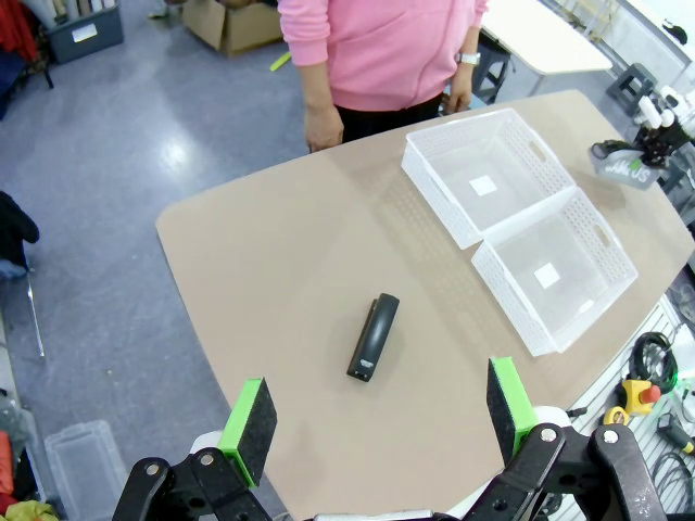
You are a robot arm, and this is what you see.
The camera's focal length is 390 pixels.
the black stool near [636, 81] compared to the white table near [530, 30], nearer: white table
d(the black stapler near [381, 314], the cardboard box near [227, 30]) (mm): 2111
